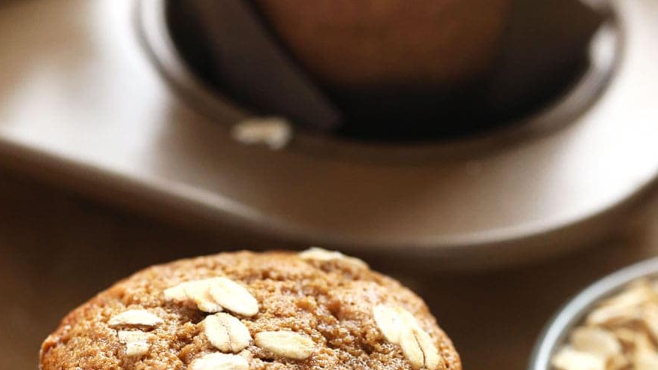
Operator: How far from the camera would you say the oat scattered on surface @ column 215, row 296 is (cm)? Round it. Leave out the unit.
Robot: 30
